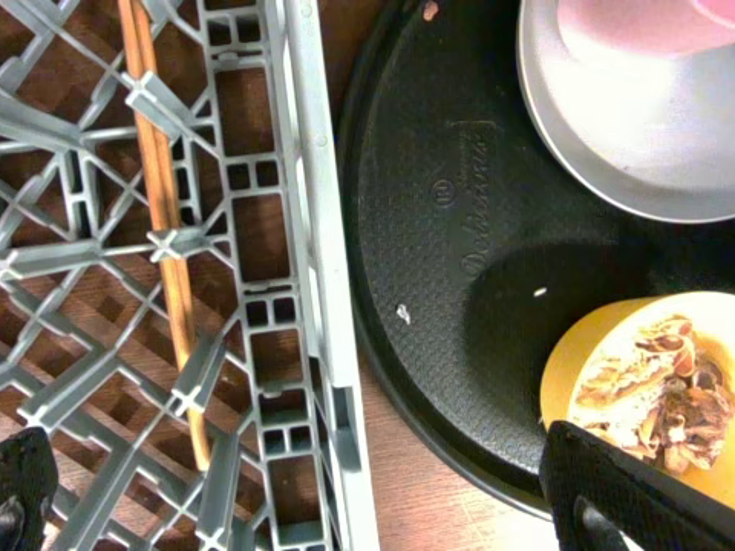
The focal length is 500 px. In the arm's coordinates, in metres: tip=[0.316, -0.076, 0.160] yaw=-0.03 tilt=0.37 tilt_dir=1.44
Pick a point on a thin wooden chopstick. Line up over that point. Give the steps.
Thin wooden chopstick: at (138, 37)
Where the gripper would land: (286, 315)
Offset right in the image ≈ -0.067 m
Offset up in the image ≈ 0.127 m
Image right, in the arm's axes = (cos(yaw), sin(yaw)) = (cos(-0.03), sin(-0.03)) = (1.000, -0.030)
Image up, in the arm's axes = (-sin(yaw), cos(yaw)) = (0.030, 1.000)
Move = offset right · image right + offset up · image up = -0.067 · (1.000, -0.030) + 0.127 · (0.030, 1.000) = (-0.063, 0.129) m
Target = tip + move = (0.316, -0.076) + (-0.063, 0.129) = (0.253, 0.053) m
Distance to move = √((-0.063)² + 0.129²) = 0.144 m
Lined up already (within 0.02 m)? 0.144 ≥ 0.02, so no
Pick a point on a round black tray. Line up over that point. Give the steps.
Round black tray: at (492, 251)
Where the gripper would land: (286, 315)
Offset right in the image ≈ 0.110 m
Offset up in the image ≈ 0.033 m
Image right, in the arm's axes = (cos(yaw), sin(yaw)) = (cos(-0.03), sin(-0.03)) = (1.000, -0.030)
Image up, in the arm's axes = (-sin(yaw), cos(yaw)) = (0.030, 1.000)
Move = offset right · image right + offset up · image up = 0.110 · (1.000, -0.030) + 0.033 · (0.030, 1.000) = (0.111, 0.030) m
Target = tip + move = (0.316, -0.076) + (0.111, 0.030) = (0.427, -0.046) m
Distance to move = √(0.111² + 0.030²) = 0.115 m
Lined up already (within 0.02 m)? 0.115 ≥ 0.02, so no
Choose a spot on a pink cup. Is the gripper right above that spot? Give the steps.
Pink cup: at (723, 28)
Where the gripper would land: (286, 315)
Offset right in the image ≈ 0.154 m
Offset up in the image ≈ 0.117 m
Image right, in the arm's axes = (cos(yaw), sin(yaw)) = (cos(-0.03), sin(-0.03)) = (1.000, -0.030)
Image up, in the arm's axes = (-sin(yaw), cos(yaw)) = (0.030, 1.000)
Move = offset right · image right + offset up · image up = 0.154 · (1.000, -0.030) + 0.117 · (0.030, 1.000) = (0.158, 0.112) m
Target = tip + move = (0.316, -0.076) + (0.158, 0.112) = (0.474, 0.036) m
Distance to move = √(0.158² + 0.112²) = 0.194 m
Lined up (within 0.02 m)? 0.194 ≥ 0.02, so no
